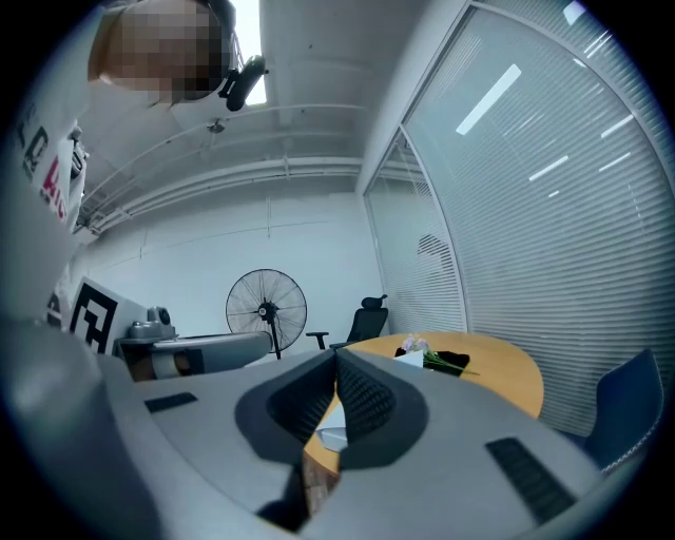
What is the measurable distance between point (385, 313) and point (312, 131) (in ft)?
8.35

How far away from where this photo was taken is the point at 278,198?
2.14 meters

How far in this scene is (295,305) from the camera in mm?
1446

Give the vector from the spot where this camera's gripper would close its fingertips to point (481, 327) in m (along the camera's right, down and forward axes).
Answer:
(0.806, 0.270, 0.584)

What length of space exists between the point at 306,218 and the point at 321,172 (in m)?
0.67

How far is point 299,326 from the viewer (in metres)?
1.41

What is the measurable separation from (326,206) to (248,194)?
1222mm

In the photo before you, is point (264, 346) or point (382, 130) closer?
point (264, 346)

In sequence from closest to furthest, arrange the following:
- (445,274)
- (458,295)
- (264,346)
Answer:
(264,346), (458,295), (445,274)

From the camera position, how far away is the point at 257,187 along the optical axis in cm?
212.9

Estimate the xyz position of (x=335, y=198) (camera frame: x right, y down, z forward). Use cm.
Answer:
(-6.1, -108.2, 227.0)

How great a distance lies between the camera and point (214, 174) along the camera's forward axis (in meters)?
1.45

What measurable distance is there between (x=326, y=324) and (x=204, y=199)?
2693 millimetres

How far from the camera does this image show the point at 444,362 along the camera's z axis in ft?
1.59

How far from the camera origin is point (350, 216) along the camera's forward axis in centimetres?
222.5

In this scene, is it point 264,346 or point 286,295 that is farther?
point 286,295

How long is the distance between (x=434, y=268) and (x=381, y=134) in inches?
56.89

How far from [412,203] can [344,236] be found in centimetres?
111.6

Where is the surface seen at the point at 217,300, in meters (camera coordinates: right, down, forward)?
(-1.583, 0.385, 1.740)

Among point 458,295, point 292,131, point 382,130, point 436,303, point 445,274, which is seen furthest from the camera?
point 292,131

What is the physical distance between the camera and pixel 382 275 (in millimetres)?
1911

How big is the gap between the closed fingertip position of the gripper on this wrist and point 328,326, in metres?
1.90

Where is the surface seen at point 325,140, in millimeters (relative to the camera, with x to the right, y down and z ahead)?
(-236, -2093, 2134)

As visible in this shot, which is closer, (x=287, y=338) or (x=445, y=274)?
(x=445, y=274)

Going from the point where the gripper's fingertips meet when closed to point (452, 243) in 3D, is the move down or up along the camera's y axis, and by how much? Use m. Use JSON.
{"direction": "up", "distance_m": 0.221}

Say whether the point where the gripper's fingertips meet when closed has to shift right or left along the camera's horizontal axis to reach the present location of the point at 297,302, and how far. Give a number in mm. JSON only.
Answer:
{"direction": "left", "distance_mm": 390}

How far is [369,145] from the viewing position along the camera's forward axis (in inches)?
62.88
